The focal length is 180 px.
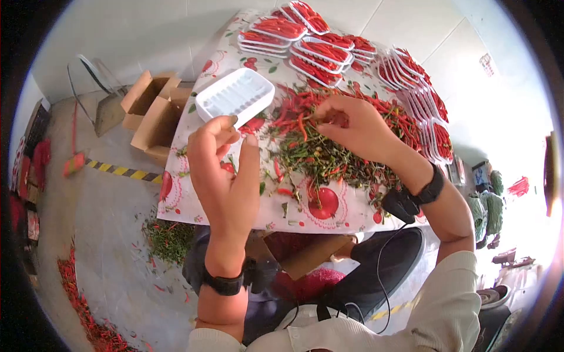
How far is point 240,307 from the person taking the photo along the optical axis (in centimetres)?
22.6

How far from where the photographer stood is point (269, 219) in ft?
0.927

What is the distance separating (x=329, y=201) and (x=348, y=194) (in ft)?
0.153

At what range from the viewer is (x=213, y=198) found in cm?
15.6

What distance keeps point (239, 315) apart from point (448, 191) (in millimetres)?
374

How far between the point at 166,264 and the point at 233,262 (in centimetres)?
67.7

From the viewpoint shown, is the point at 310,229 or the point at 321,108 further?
the point at 310,229

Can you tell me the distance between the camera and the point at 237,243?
17.6 centimetres

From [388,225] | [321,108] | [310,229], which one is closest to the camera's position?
[321,108]

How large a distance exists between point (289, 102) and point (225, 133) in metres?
0.197

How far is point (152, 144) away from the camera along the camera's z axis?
0.578 metres

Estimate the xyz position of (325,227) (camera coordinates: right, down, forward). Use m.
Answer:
(0.076, 0.088, 0.302)

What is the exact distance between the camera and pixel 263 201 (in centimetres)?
29.0

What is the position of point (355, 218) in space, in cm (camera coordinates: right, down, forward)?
(14.2, 8.0, 32.0)

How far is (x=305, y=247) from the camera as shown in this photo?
64.8 cm

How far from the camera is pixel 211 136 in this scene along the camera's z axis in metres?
0.156

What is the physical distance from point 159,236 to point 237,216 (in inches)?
28.04

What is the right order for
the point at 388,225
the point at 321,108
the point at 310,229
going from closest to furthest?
the point at 321,108 < the point at 310,229 < the point at 388,225

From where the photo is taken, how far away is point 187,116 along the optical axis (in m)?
0.298

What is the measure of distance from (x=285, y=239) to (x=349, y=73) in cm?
64.5

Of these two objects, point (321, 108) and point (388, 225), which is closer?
point (321, 108)

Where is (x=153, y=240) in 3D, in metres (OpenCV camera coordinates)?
(-0.576, 0.283, 0.613)
